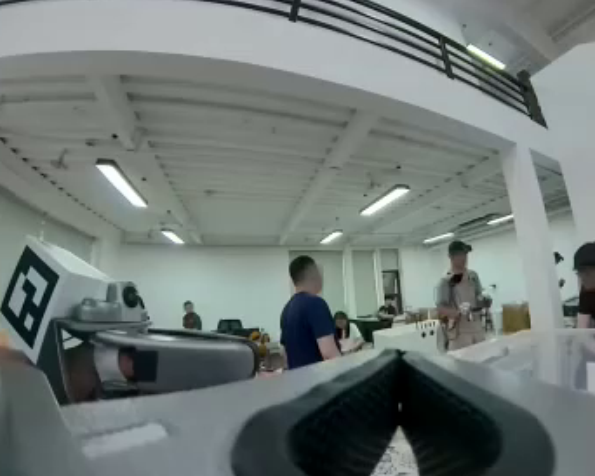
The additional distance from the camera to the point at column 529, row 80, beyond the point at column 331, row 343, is 0.83 metres.
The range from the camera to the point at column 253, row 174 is 3.28 metres.
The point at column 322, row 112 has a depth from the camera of 2.13 metres.
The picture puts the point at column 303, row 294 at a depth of 1.63 metres.
